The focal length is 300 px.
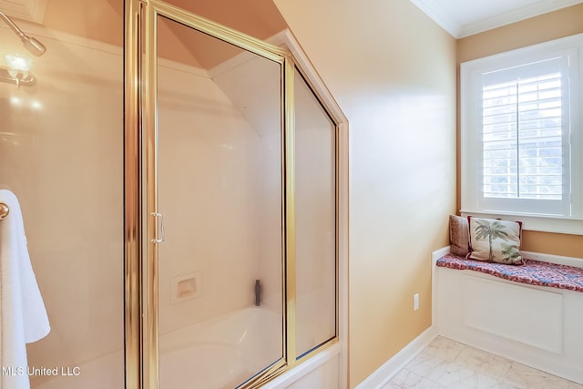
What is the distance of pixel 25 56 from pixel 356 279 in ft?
6.39

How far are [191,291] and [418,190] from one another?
183 cm

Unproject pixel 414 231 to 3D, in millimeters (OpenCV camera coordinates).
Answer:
(941, 287, 2270)

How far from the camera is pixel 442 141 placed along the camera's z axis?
8.61 feet

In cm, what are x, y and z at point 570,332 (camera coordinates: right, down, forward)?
(185, 91, 196)

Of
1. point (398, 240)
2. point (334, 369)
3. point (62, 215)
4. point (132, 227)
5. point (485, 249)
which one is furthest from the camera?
point (485, 249)

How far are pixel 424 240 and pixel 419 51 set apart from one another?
151 centimetres

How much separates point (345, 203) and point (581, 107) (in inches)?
83.9

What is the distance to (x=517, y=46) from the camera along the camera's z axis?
2.56m

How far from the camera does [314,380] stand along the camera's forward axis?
1587 millimetres

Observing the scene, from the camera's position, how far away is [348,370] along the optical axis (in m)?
1.71

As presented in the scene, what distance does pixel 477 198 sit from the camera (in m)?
2.77

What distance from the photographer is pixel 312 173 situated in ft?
5.78

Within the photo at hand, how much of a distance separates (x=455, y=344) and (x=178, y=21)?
2888mm

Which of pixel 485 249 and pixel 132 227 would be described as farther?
pixel 485 249

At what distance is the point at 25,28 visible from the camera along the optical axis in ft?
4.08

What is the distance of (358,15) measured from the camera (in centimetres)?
175

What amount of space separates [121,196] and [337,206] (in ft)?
3.67

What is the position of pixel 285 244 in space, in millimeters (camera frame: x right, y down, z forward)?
(-34, 284, 1675)

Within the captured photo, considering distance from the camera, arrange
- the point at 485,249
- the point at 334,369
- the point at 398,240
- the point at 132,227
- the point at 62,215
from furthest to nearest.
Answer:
the point at 485,249 → the point at 398,240 → the point at 334,369 → the point at 62,215 → the point at 132,227

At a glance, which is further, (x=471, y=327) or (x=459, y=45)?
(x=459, y=45)

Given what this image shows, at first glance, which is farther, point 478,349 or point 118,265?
point 478,349

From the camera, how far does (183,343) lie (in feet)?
6.04
